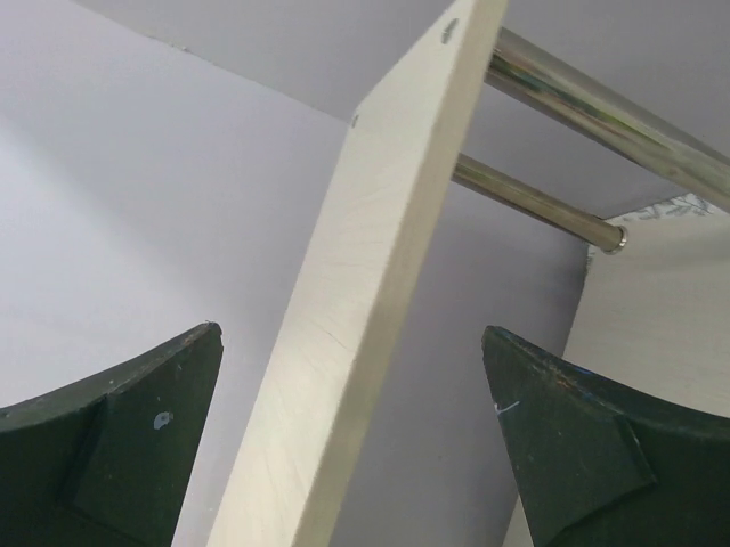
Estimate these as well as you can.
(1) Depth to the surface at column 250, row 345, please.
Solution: 425 mm.
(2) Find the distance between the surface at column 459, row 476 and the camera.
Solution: 478 mm.
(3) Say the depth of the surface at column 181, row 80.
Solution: 444 mm.
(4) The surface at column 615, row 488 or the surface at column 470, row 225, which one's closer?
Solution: The surface at column 615, row 488.
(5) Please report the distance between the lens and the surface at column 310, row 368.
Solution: 242 mm.
